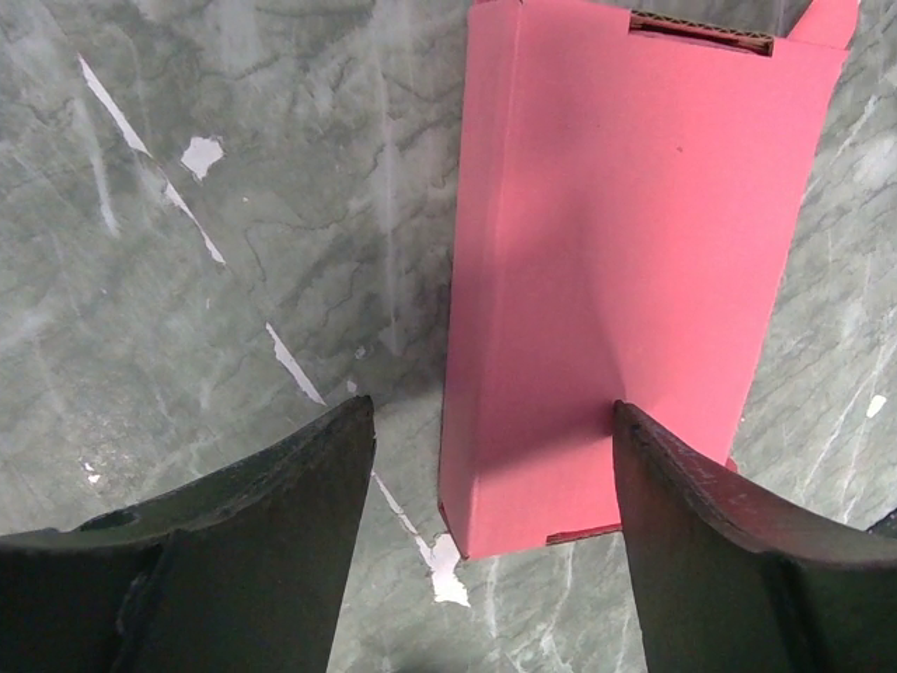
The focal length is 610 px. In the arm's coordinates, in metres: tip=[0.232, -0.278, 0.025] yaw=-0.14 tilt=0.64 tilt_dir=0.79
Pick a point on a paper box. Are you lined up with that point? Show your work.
Paper box: pixel (642, 115)
Going straight down, the gripper lands at: (490, 411)
Offset right in the image ≈ 0.027 m
Offset up in the image ≈ 0.069 m
Image right, in the arm's axes = (cos(yaw), sin(yaw)) = (cos(-0.14), sin(-0.14)) = (0.990, -0.140)
Image up, in the arm's axes = (-sin(yaw), cos(yaw)) = (0.140, 0.990)
Move = offset right × image right + offset up × image up = 0.027 × (0.990, -0.140) + 0.069 × (0.140, 0.990) = (0.036, 0.065) m
New position = tip + move = (0.232, -0.278) + (0.036, 0.065) = (0.268, -0.213) m
Distance to move = √(0.036² + 0.065²) = 0.074 m
Lined up (within 0.02 m)? 0.074 ≥ 0.02, so no
